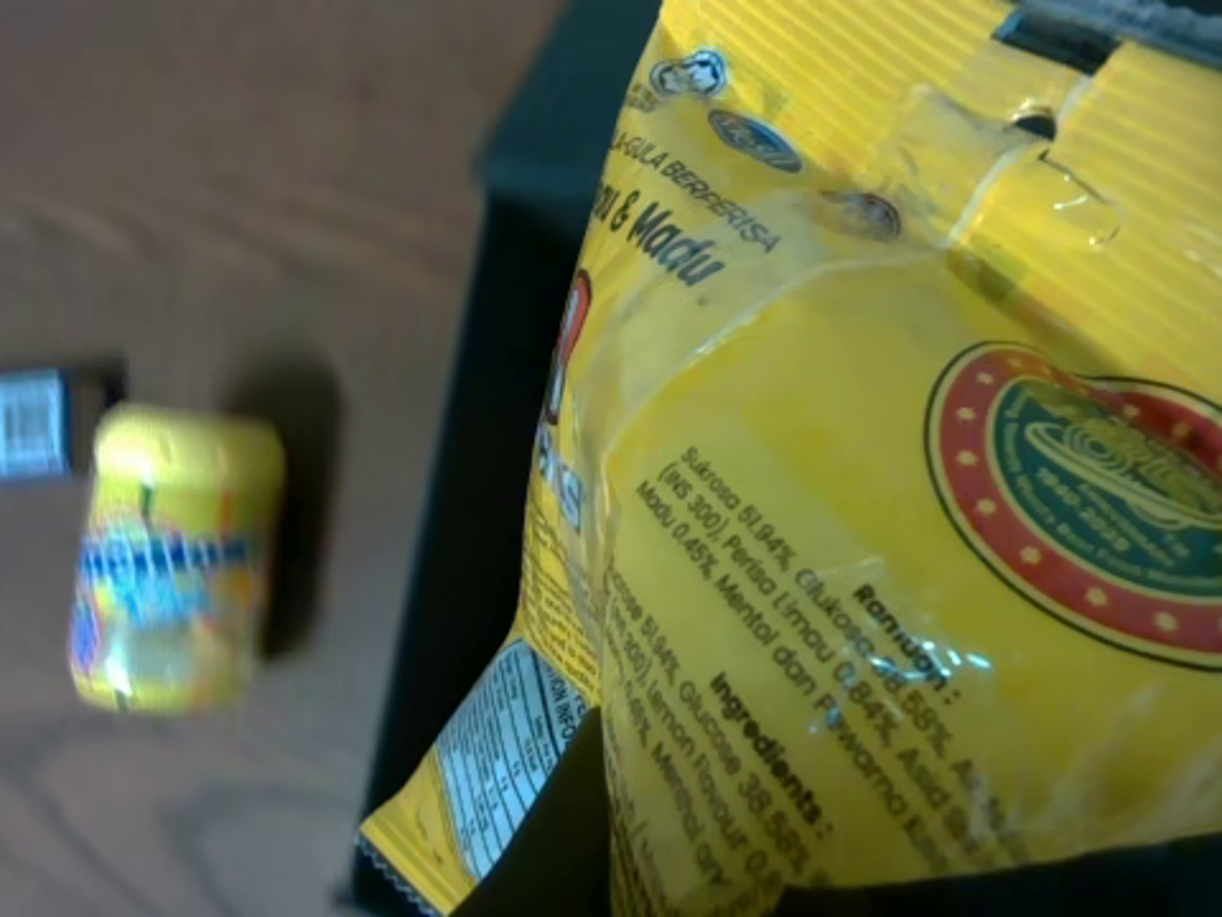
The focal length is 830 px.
Suppose a cable pulls the yellow packet seen at (996, 597) and the yellow bottle seen at (187, 467) toward the lens at the same speed. Does the yellow packet seen at (996, 597) arrive first?
yes
Moving the yellow packet seen at (996, 597) away from the photo's centre by pulling: which side is the puller on, left or right?
right
Which side should I shove the yellow bottle seen at (187, 467) from, right or left, so it slides out of the frame across the closer side edge?
right
If the yellow packet seen at (996, 597) shifted slightly left in the frame, would the horizontal distance between the yellow packet seen at (996, 597) and the yellow bottle seen at (187, 467) shrink?
yes
If the two were slid sideways, each keeping its distance from the camera, until they overlapped in the picture, which of the yellow packet seen at (996, 597) or the yellow bottle seen at (187, 467) would be on top?
the yellow packet
